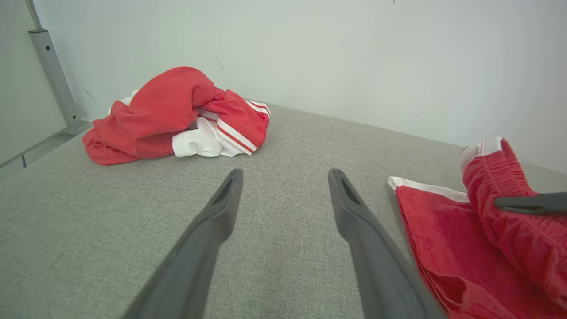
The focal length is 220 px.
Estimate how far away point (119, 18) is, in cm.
53.1
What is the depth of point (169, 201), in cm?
20.4
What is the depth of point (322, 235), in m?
0.199
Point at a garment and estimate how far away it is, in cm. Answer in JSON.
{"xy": [130, 136], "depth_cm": 21.8}
